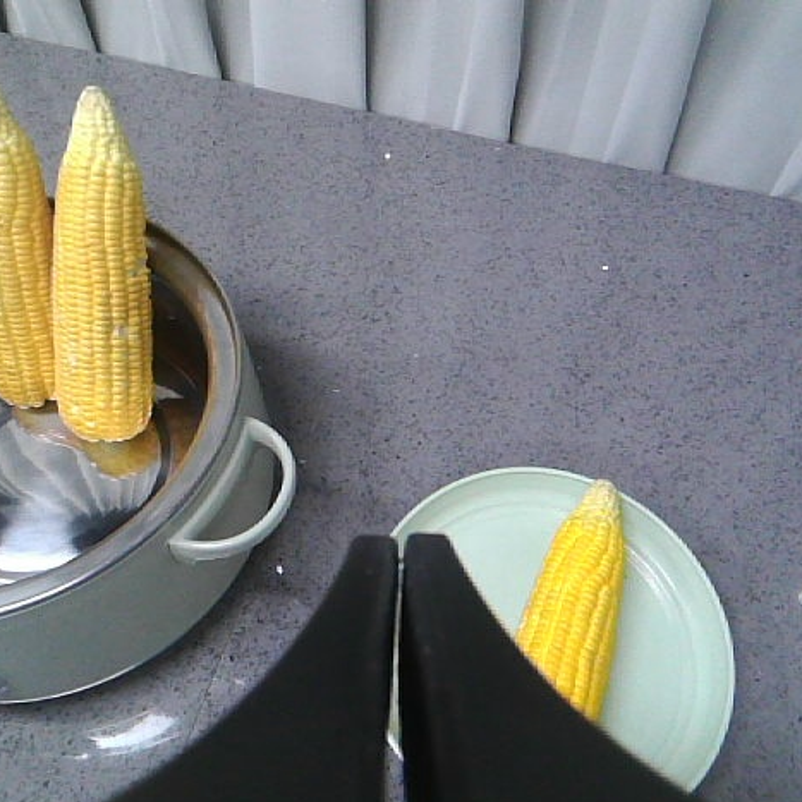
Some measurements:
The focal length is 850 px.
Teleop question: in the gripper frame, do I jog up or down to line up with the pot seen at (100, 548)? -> Down.
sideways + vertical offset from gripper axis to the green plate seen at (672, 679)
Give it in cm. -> Right by 14 cm and down by 23 cm.
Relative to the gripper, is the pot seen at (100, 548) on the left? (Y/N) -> Y.
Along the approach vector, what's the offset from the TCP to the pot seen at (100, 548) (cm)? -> 21 cm.
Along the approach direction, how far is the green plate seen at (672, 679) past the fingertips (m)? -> 0.25 m.
